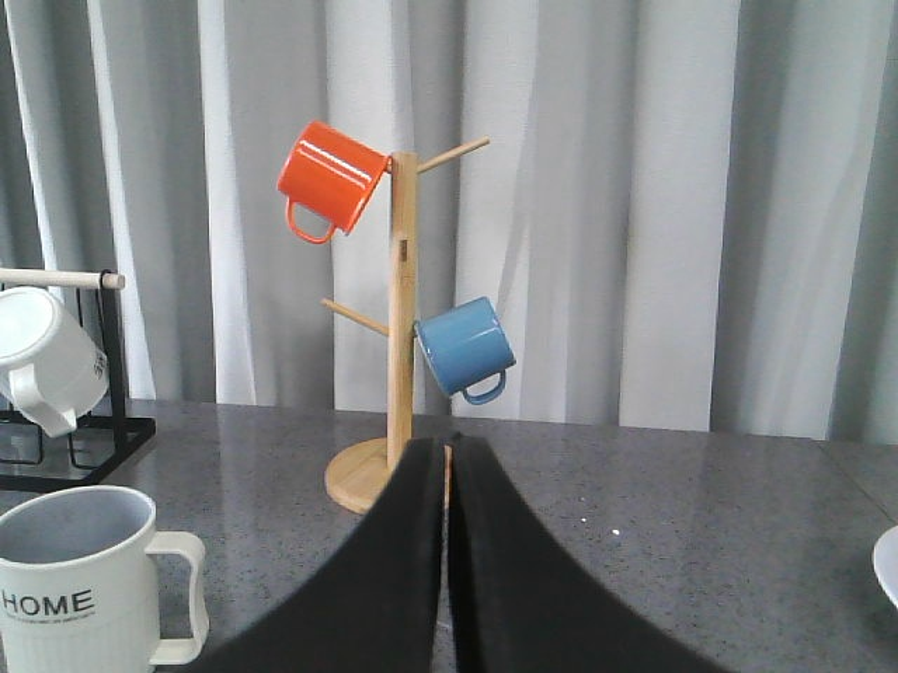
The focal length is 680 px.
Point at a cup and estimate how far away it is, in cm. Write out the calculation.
Location: (463, 342)
Edge pixels: (430, 370), (505, 339)
Span in pixels = √((505 − 430)² + (370 − 339)²) = 81 px
Actual span ≈ 6.8 cm
Depth = focal length × actual span / span in pixels = 680 × 6.8 / 81 = 57.1 cm
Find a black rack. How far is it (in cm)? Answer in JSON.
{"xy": [38, 463], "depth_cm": 62.9}
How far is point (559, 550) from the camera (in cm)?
8.0
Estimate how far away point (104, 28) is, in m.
0.667
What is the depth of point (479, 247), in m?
0.707
